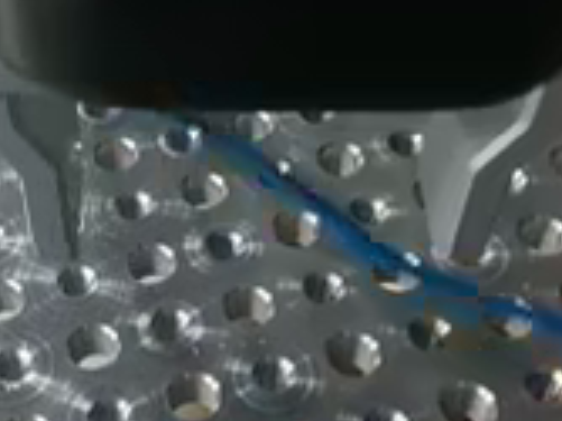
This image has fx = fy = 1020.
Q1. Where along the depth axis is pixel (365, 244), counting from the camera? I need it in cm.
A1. Roughly 19.1 cm.

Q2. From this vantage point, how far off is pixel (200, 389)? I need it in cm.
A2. Looks like 17.2 cm.

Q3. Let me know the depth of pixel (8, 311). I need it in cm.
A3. Depth: 17.9 cm.

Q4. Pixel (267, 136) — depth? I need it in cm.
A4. About 20.7 cm.

